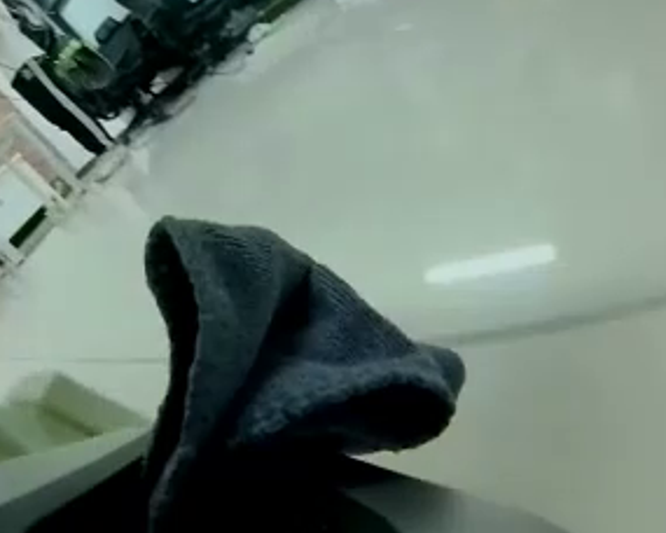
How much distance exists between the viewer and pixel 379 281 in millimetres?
233

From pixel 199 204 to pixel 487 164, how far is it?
39.9 centimetres

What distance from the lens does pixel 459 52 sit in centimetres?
40.6

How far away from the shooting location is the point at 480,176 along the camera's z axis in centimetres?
25.3

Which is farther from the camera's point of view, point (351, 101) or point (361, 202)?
point (351, 101)

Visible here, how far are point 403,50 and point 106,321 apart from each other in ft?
1.904

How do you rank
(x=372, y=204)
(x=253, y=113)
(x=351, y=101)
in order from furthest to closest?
(x=253, y=113) → (x=351, y=101) → (x=372, y=204)

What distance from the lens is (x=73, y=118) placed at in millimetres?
1406

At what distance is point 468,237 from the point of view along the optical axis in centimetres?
22.4

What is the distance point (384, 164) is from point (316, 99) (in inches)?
11.79

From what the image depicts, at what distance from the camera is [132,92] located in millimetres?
2453

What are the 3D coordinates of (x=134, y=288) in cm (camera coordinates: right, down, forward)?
(-25.6, 3.1, 41.3)

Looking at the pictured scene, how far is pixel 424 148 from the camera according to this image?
31.0 cm

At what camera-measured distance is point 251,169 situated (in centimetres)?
49.0

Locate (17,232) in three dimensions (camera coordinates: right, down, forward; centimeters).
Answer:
(-326.1, -37.1, 271.9)

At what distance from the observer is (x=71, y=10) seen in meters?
2.569

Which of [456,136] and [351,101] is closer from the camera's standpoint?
[456,136]

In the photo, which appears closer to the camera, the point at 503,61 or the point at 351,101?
the point at 503,61

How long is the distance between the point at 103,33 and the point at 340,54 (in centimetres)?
354.5

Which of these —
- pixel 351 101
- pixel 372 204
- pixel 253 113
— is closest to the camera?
pixel 372 204

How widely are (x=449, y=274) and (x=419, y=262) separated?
0.022 metres

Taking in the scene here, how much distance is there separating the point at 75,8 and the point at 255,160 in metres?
4.131

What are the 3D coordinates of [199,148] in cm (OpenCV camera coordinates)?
(-30.4, -28.8, 78.1)
